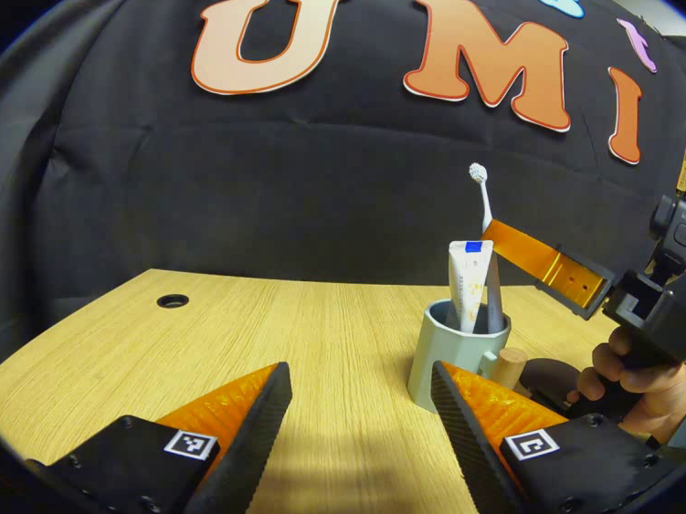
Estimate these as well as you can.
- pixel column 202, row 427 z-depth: 7.9 cm
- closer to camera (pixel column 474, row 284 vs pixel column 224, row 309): pixel column 474, row 284
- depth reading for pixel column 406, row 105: 43.9 cm
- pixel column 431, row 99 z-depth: 43.3 cm
